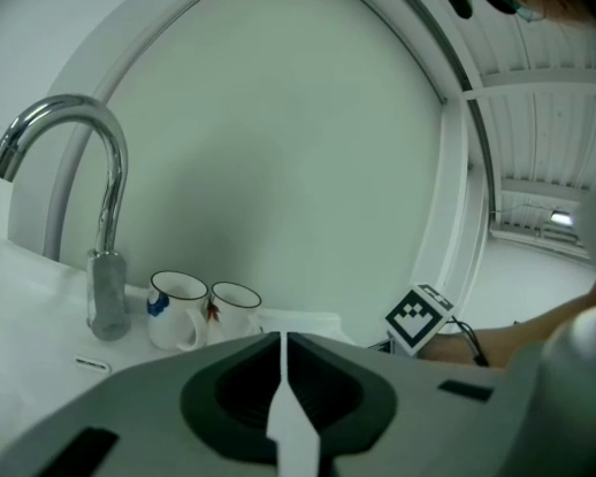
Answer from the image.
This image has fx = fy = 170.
Q1. If I'm looking through this camera, how far away is the surface at (341, 236), in centimeters? No need to be exact.
A1. 61 centimeters

Q2. If I'm looking through this camera, how far away is the cups located at (177, 306), in centimeters? No need to be exact.
A2. 16 centimeters

Q3. If I'm looking through this camera, how far away is the surface at (322, 263), in centimeters? No need to be exact.
A3. 59 centimeters

Q4. If I'm looking through this camera, how far away is the surface at (195, 221), in centimeters? No need to be exact.
A4. 37 centimeters

